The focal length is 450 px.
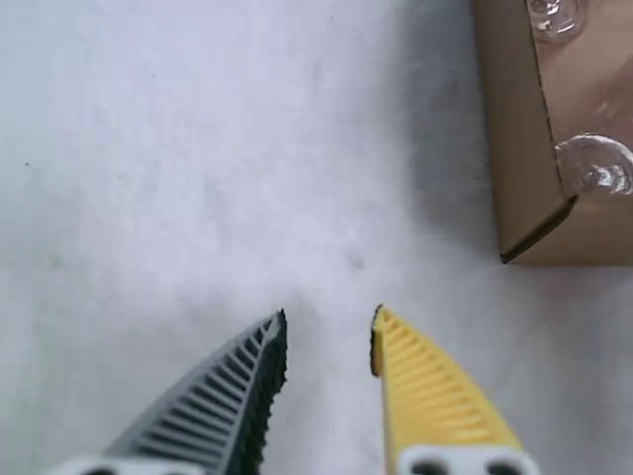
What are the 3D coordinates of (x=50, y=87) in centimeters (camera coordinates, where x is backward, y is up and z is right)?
(-17.2, 5.6, -9.8)

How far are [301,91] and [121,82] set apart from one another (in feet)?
0.226

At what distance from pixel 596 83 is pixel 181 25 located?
6.20 inches

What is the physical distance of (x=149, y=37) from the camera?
17.7 cm

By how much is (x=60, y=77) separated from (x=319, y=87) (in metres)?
0.099

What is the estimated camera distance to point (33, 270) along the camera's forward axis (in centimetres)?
15.8

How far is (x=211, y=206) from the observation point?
16.5cm

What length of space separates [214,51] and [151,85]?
2.7 cm

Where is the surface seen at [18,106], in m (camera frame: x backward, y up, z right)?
(-0.170, 0.048, -0.109)

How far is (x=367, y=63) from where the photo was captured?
0.173 meters

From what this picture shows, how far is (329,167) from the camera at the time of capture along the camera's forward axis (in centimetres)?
16.6

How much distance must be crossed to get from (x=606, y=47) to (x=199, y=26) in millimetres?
154

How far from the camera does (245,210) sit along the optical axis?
0.165 meters

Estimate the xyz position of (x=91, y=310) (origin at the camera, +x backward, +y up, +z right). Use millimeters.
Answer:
(-157, -26, -75)

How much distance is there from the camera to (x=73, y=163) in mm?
167

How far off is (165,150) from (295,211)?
0.178ft

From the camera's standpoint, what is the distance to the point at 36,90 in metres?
0.172

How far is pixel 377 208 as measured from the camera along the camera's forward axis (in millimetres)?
163
